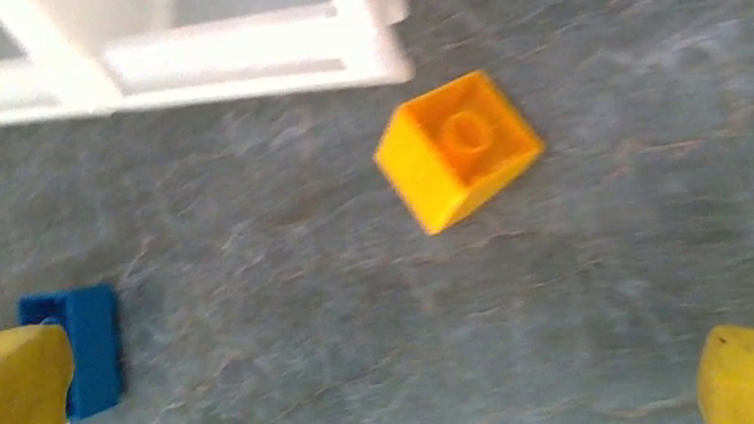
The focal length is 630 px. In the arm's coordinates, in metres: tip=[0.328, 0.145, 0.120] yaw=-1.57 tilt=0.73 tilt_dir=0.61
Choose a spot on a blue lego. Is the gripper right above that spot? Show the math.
Blue lego: at (85, 311)
Where the gripper would land: (545, 278)
Error right in the image: about -0.175 m
Error up in the image: about -0.020 m
Image right, in the arm's axes = (cos(yaw), sin(yaw)) = (cos(-1.57), sin(-1.57)) = (0.001, -1.000)
Image up, in the arm's axes = (-sin(yaw), cos(yaw)) = (1.000, 0.001)
Move = error right * image right + error up * image up = -0.175 * (0.001, -1.000) + (-0.020) * (1.000, 0.001) = (-0.020, 0.175) m
Target = tip + move = (0.328, 0.145) + (-0.020, 0.175) = (0.308, 0.320) m
Distance to move = sqrt((-0.020)^2 + 0.175^2) = 0.176 m
Lined up (within 0.02 m)? 0.176 >= 0.02, so no
